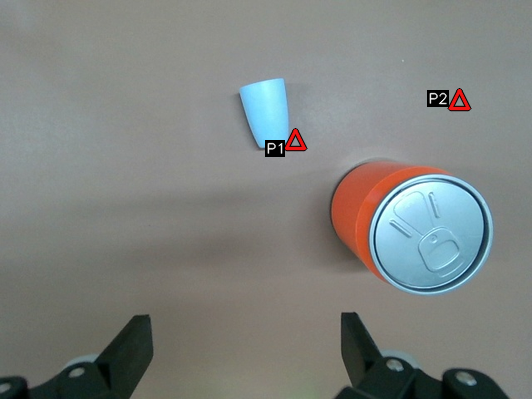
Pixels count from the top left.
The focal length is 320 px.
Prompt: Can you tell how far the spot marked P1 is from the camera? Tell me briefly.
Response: Around 59.7 cm.

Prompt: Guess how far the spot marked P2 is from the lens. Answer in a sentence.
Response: The spot marked P2 sits about 58.4 cm away.

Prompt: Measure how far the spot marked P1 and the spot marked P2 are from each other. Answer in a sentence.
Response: I get 30.8 cm.

